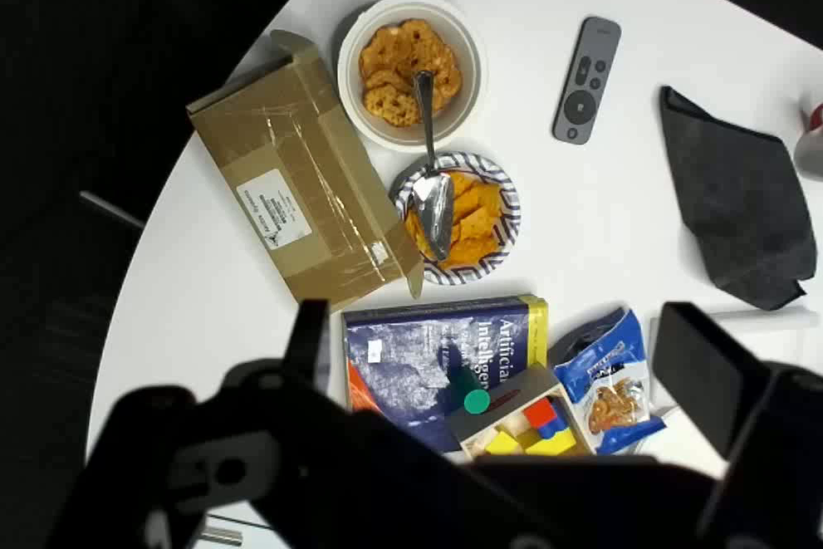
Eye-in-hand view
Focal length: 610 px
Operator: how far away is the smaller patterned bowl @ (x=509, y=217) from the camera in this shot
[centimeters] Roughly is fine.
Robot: 70 centimeters.
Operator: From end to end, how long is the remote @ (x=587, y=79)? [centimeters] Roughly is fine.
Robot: 14 centimeters.
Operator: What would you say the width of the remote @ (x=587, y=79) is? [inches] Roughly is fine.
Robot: 2 inches.
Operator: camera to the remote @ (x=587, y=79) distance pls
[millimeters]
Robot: 689 millimeters.
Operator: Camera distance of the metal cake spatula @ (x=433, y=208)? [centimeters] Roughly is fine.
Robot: 69 centimeters.
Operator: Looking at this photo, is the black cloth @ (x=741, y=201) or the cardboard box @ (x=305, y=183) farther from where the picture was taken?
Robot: The black cloth.
